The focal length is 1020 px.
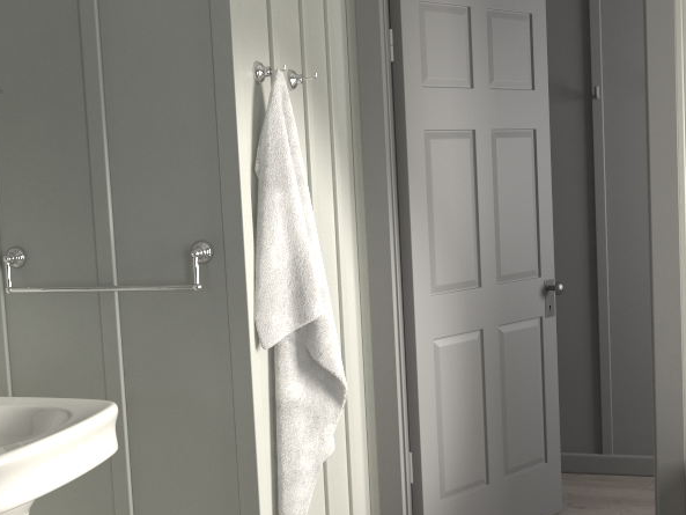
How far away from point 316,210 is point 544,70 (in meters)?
1.39

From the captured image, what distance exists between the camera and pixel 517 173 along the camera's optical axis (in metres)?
3.88

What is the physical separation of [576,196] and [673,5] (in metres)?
1.52

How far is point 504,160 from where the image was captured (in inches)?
151

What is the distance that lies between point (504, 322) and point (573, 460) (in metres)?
1.12

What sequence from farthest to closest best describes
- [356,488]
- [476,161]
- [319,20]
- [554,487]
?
[554,487], [476,161], [356,488], [319,20]

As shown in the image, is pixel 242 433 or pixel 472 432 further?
pixel 472 432

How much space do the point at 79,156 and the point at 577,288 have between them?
264 centimetres

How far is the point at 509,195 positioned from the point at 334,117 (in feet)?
3.00

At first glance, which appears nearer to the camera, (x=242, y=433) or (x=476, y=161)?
(x=242, y=433)

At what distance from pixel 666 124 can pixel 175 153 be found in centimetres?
154

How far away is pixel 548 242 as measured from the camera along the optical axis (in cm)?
402

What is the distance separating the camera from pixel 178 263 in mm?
2582

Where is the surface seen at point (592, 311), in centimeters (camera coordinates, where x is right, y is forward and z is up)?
(111, 458, -24)

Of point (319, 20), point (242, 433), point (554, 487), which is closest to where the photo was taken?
point (242, 433)

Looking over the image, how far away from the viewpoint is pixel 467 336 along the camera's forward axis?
3.72 metres

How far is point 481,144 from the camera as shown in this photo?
12.2ft

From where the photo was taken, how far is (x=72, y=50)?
262 cm

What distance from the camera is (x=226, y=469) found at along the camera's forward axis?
8.52 ft

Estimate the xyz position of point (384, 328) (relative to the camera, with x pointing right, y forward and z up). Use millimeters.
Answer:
(141, 3483, -240)

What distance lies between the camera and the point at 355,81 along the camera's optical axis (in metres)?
3.45

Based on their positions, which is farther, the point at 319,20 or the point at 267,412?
the point at 319,20

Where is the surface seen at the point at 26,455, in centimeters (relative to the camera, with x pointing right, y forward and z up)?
(-61, 196, -38)
